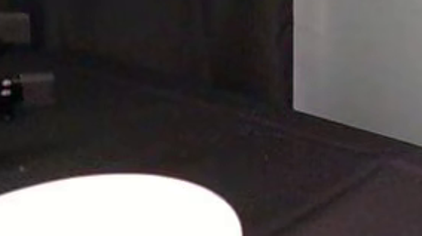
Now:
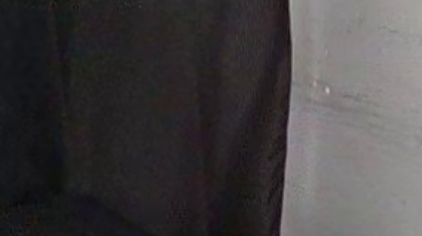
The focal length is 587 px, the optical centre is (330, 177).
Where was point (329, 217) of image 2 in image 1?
[346, 59]
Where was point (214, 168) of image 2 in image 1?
[215, 13]
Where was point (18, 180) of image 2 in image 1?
out of view
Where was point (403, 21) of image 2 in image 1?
out of view
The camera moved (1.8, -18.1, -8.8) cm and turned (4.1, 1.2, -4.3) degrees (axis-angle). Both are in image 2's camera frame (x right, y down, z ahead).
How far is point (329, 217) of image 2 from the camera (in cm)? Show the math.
In image 1: (346, 59)
Lens distortion: small
Without the rotation = (346, 59) rotated by (-4.1, -1.2, 4.3) degrees = (341, 103)
Parallax in y = 103 - 217 = -114 px
Pixels from centre = 103 - 177 = -74 px
Depth = (focal length · move down - pixels from centre · move ahead) / parallax = (587 · (-18.1) - (-74) · (-8.8)) / (-114) = (-10624.7 - 651.2) / (-114) = -11275.9 / (-114) = 98.9 cm
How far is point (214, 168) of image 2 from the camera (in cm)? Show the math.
In image 1: (215, 13)
Lens distortion: small
Without the rotation = (215, 13) rotated by (-4.1, -1.2, 4.3) degrees = (215, 48)
Parallax in y = 48 - 168 = -120 px
Pixels from centre = 48 - 177 = -129 px
Depth = (focal length · move down - pixels from centre · move ahead) / parallax = (587 · (-18.1) - (-129) · (-8.8)) / (-120) = (-10624.7 - 1135.2) / (-120) = -11759.9 / (-120) = 98.0 cm
